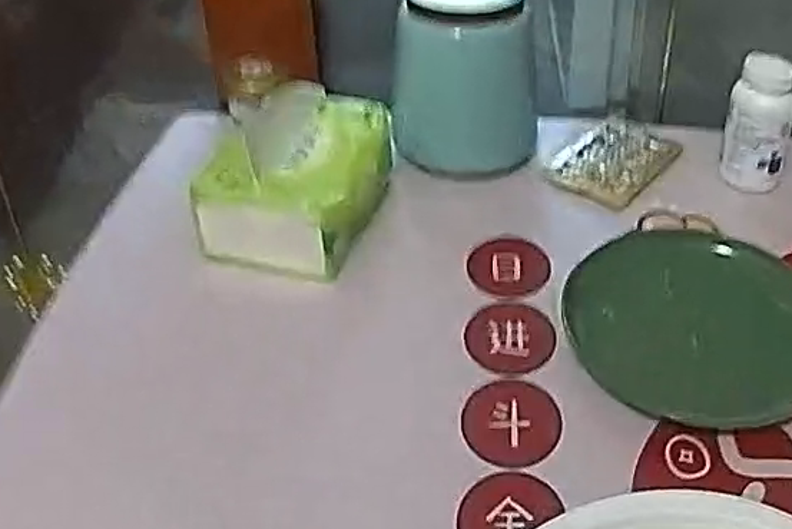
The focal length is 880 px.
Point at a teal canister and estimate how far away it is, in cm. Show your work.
Pixel: (461, 73)
Endpoints: (393, 70), (533, 70)
Apparent size = 533 - 393 = 140 px
True size ≈ 10.2 cm
Distance from the camera = focal length × true size / apparent size = 880 × 10.2 / 140 = 64.1 cm
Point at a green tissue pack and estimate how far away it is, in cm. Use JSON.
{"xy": [288, 194], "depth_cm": 55.2}
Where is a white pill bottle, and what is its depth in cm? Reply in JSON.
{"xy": [761, 124], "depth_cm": 60.0}
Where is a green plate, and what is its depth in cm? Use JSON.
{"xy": [699, 329], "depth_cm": 52.5}
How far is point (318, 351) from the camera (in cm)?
53.1
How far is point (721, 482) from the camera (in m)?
0.450
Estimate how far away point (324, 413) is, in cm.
49.4
